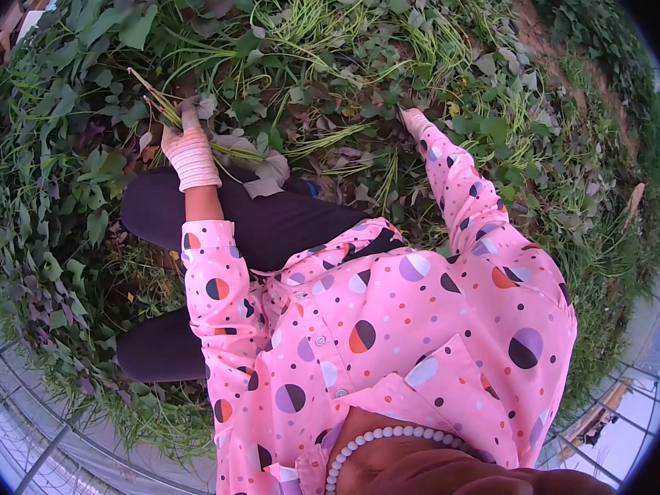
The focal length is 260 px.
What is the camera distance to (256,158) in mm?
442

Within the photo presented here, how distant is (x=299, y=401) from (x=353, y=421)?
0.064 meters

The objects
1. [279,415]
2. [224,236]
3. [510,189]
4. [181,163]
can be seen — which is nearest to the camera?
[279,415]

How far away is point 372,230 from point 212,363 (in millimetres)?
321

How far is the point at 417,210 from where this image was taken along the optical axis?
654mm

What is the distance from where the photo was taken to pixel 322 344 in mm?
249

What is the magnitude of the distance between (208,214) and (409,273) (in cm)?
25.3

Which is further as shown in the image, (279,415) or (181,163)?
(181,163)

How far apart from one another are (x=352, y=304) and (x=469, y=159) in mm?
365

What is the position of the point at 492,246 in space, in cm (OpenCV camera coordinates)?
(17.2, -0.1, 22.8)

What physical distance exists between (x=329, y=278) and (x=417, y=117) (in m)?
0.412

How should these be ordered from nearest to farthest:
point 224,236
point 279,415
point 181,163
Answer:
point 279,415, point 181,163, point 224,236

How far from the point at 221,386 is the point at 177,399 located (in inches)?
23.73

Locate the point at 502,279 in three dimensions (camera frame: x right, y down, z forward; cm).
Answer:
(15.3, 2.8, 18.6)

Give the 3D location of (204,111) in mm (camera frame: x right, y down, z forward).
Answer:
(-178, -196, 295)

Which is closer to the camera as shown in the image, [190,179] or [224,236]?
[190,179]

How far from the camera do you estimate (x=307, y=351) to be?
256 millimetres

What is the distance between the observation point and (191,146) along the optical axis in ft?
0.869

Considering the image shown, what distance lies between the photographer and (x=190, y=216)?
0.298 metres

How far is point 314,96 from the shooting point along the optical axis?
0.453 metres

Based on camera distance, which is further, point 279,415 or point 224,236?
point 224,236

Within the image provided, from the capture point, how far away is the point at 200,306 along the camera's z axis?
0.310m

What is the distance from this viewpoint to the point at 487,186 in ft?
1.228
